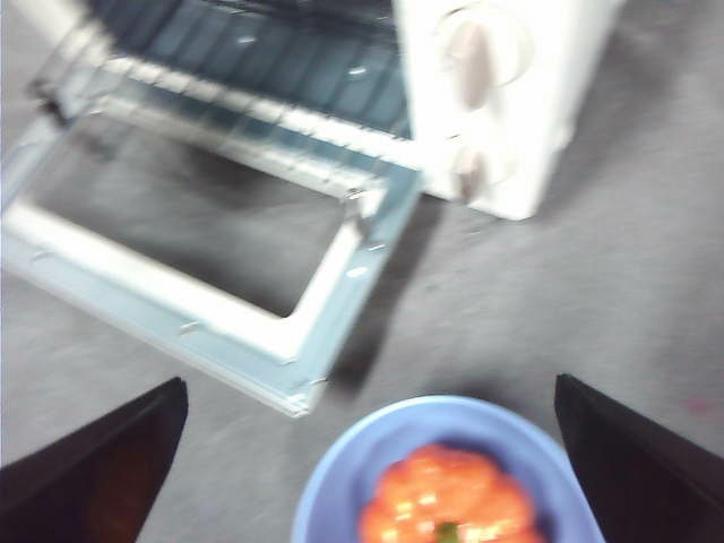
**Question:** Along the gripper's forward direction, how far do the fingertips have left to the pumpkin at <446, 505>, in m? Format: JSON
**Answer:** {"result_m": 0.068}

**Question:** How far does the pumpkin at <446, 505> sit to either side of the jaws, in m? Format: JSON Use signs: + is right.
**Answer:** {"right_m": 0.032}

